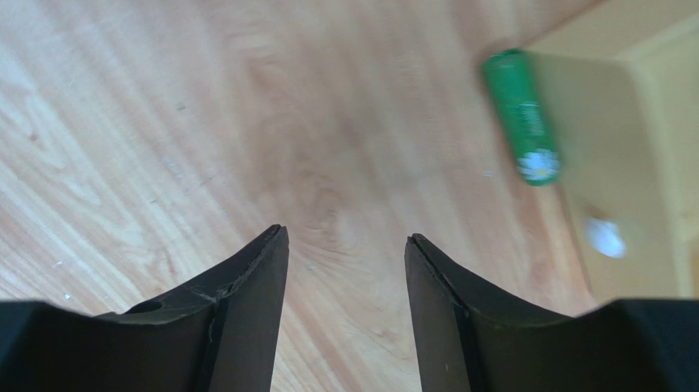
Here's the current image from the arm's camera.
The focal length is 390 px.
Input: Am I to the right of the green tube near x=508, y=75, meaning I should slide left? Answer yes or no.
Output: No.
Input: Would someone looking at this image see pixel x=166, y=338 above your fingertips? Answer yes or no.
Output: No.
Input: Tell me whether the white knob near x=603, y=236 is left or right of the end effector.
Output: Right.
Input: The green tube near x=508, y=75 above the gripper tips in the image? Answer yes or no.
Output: Yes.
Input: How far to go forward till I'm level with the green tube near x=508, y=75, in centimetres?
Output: About 6.5 centimetres.
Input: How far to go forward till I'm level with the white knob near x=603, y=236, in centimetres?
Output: About 1.7 centimetres.
